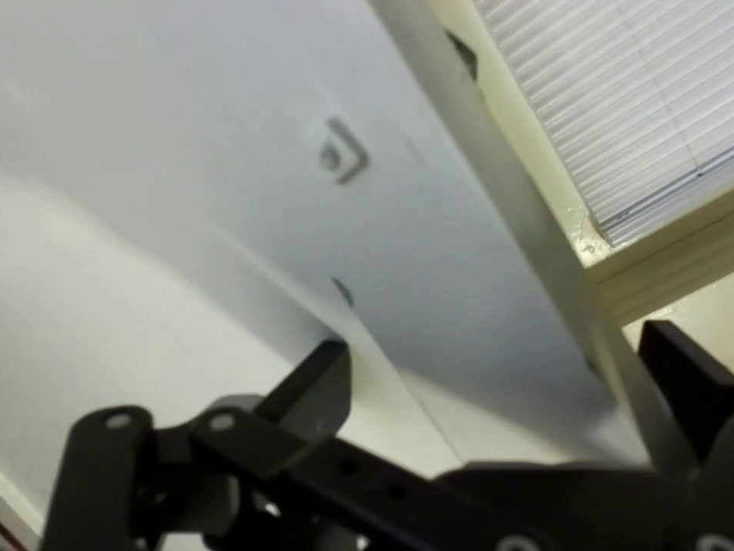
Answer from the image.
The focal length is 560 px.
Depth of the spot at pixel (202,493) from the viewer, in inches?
Looks like 4 inches.
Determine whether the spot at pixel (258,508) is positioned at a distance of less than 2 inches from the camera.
No
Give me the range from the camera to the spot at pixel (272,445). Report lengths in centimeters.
Its depth is about 10 centimeters.
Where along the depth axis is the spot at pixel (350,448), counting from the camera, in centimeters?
It's 9 centimeters away.
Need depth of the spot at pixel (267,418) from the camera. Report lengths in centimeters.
It's roughly 11 centimeters from the lens.
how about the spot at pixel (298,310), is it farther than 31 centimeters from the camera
No
